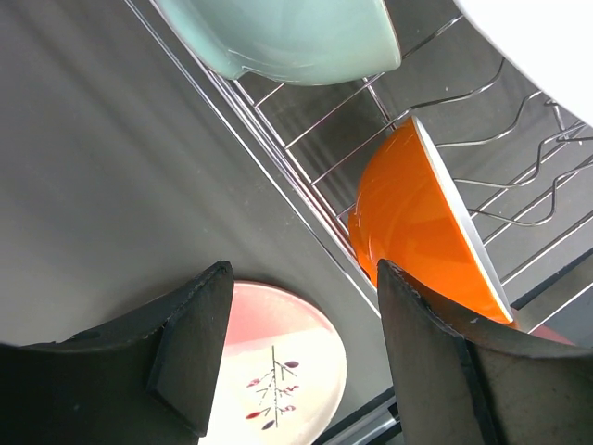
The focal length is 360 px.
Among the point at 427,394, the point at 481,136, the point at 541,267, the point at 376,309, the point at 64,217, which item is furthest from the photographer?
the point at 541,267

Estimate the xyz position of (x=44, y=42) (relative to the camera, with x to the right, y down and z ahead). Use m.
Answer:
(-0.135, -0.095, 0.188)

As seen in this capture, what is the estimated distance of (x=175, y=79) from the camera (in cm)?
20.9

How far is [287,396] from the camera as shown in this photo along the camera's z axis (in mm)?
310

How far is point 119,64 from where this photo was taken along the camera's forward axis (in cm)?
19.9

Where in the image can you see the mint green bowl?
(287, 37)

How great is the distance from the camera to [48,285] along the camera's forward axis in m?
0.232

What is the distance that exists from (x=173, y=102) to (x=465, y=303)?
7.42 inches

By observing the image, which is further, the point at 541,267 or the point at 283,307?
the point at 541,267

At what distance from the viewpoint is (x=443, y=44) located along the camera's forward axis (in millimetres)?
241

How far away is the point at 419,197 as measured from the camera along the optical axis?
145mm

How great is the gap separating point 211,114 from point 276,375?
210mm

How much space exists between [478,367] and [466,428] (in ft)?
0.056

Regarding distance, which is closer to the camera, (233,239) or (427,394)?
(427,394)

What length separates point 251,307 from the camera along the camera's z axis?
26.8cm

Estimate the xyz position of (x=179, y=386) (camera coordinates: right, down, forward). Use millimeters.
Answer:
(-30, 40, 88)

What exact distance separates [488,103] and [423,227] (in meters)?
0.175

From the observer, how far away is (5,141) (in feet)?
0.652
